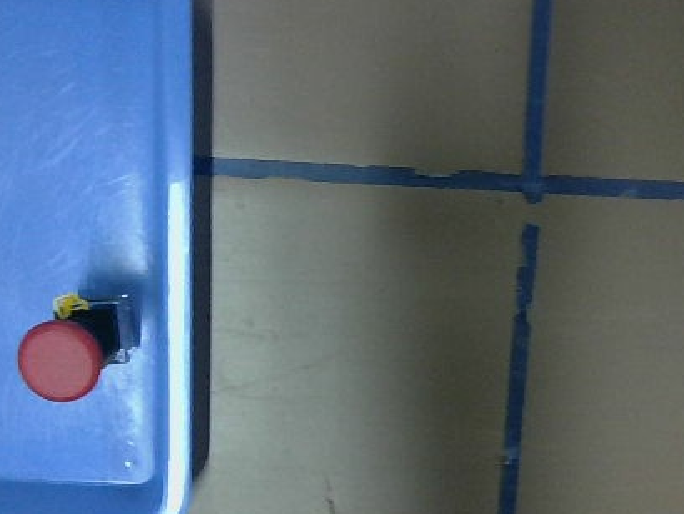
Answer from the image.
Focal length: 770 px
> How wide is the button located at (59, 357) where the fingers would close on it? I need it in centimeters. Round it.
4 cm
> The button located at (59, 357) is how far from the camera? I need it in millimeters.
355 mm
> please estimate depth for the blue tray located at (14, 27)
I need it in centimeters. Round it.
40 cm
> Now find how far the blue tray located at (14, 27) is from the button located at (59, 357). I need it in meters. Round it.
0.18 m
